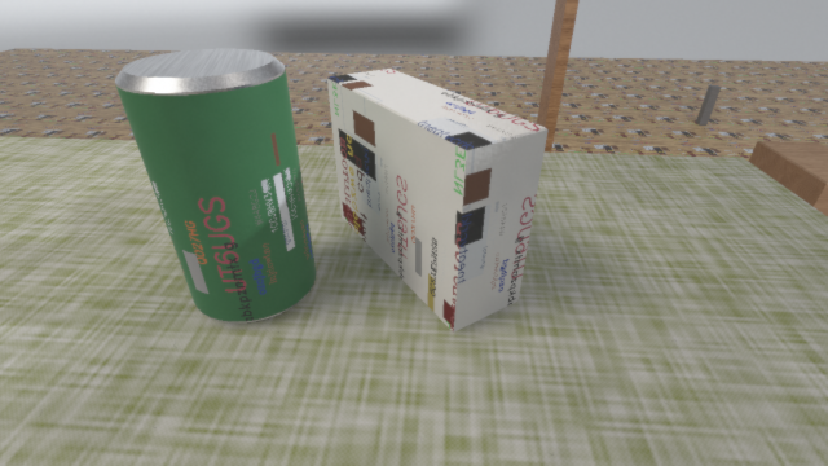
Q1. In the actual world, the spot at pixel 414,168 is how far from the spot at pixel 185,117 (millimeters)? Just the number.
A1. 96

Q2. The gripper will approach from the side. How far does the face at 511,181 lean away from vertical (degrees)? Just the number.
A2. 0

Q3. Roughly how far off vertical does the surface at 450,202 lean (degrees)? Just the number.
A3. 0

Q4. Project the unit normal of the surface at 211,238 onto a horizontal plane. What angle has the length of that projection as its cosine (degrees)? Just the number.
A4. 0

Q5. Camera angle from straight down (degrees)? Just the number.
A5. 57

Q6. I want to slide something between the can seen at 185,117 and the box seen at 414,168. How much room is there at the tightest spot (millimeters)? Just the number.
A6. 39

